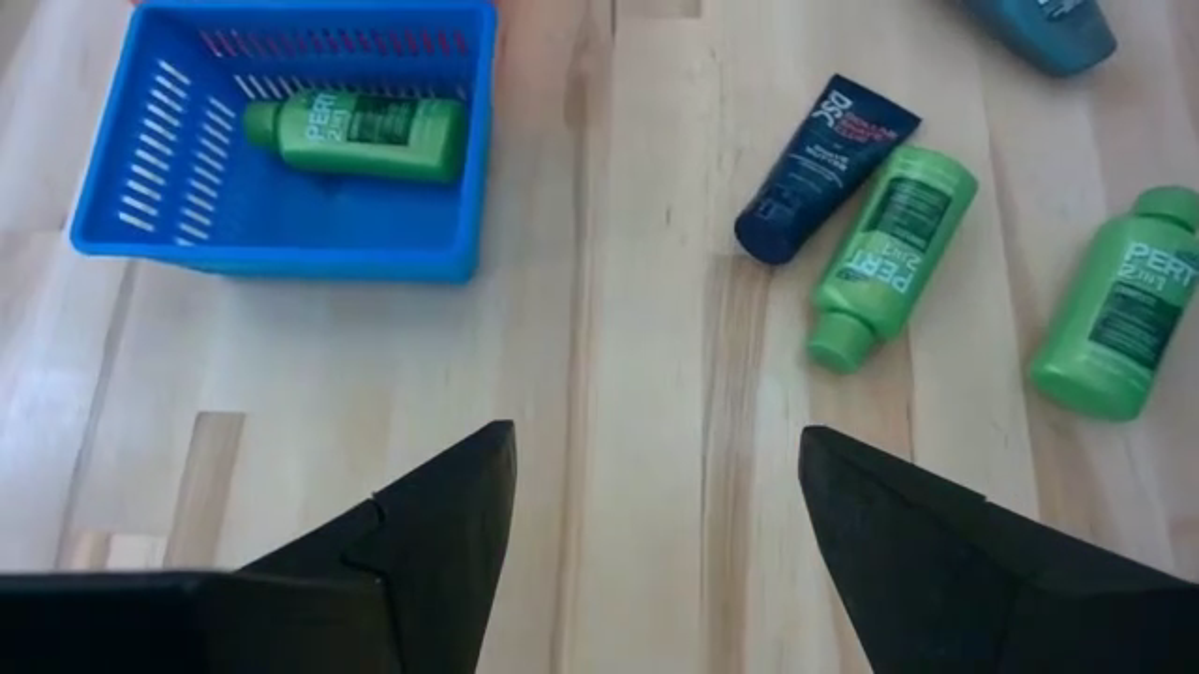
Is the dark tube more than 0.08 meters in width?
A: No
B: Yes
A: No
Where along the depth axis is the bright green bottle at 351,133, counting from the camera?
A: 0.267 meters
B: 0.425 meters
A: 0.267 meters
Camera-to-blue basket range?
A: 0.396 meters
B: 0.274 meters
B: 0.274 meters
